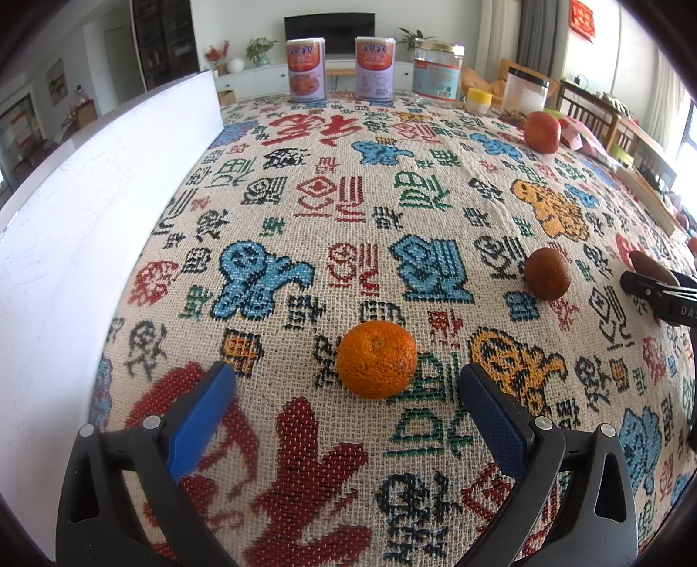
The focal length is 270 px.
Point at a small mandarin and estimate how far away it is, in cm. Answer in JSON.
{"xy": [376, 355], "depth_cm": 9.4}
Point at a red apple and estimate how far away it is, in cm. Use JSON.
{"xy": [543, 128], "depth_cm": 24.9}
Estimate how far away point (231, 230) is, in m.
0.17
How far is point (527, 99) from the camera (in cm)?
31.8
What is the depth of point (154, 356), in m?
0.12
